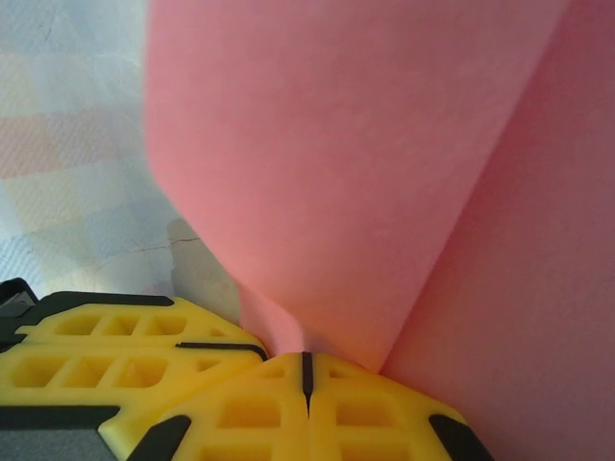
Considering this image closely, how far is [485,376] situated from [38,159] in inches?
8.20

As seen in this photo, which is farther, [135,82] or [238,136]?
[135,82]

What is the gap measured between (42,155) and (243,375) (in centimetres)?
16.1

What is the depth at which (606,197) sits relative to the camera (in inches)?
1.78

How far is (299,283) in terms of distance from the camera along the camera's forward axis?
0.282 ft

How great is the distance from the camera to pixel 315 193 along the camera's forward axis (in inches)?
2.91

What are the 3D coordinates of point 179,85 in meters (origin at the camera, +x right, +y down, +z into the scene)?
(-0.030, -0.036, 0.091)

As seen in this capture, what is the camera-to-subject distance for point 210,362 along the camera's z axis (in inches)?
3.74

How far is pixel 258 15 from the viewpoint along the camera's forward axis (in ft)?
0.22

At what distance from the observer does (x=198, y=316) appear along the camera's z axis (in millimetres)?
112

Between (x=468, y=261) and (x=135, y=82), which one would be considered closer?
(x=468, y=261)

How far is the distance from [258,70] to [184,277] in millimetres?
75

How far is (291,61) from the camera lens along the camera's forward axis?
67 millimetres

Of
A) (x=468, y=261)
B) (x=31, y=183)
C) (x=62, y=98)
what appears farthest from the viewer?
(x=31, y=183)

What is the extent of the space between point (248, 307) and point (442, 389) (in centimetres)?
5.4

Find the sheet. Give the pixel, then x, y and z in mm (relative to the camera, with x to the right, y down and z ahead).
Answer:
[365,173], at (11, -10, 65)

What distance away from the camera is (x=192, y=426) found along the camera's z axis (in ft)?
0.20

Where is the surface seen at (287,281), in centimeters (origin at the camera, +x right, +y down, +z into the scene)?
(-0.4, 1.2, 8.8)
